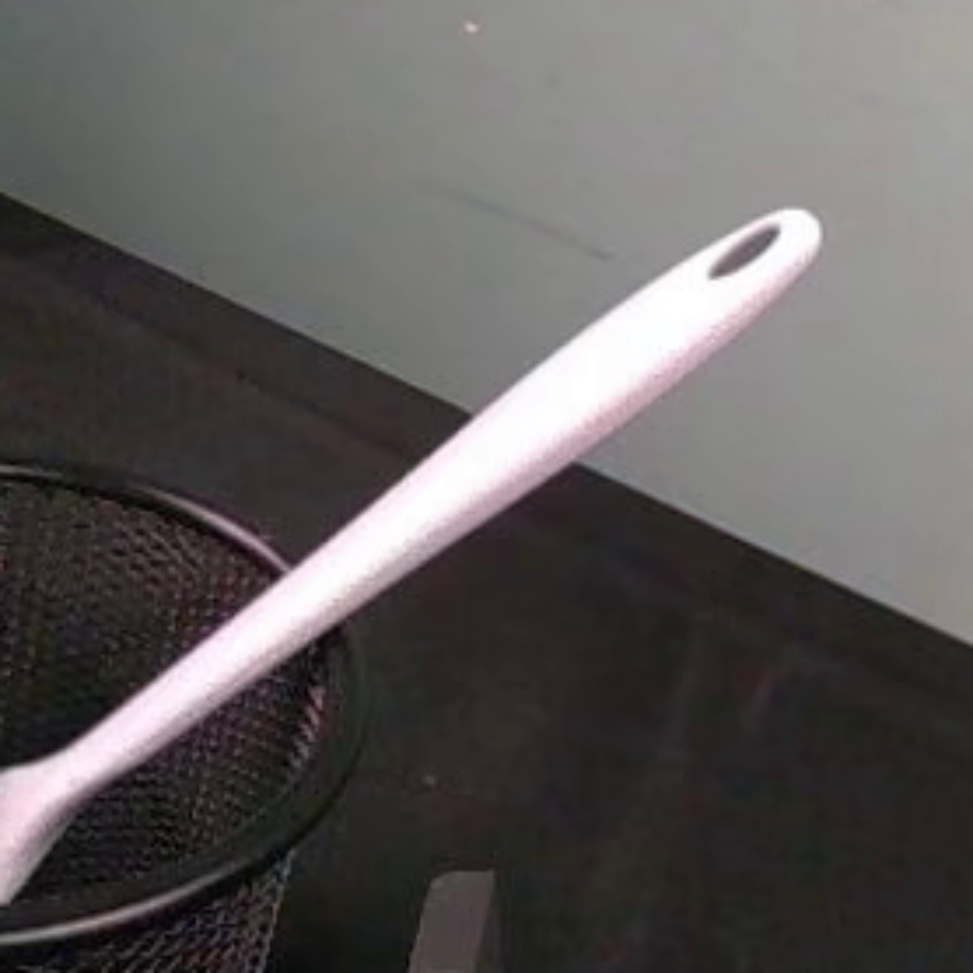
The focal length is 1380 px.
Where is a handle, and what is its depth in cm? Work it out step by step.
Pixel: (624, 358)
Edges: (48, 793), (813, 220)
Apparent size = √((813 − 48)² + (793 − 220)²) = 956 px
Actual size ≈ 13.2 cm
Distance = focal length × actual size ÷ apparent size = 1380 × 13.2 ÷ 956 = 19.1 cm
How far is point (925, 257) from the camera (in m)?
0.706
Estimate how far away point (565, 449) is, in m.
0.184
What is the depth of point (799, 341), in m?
0.744
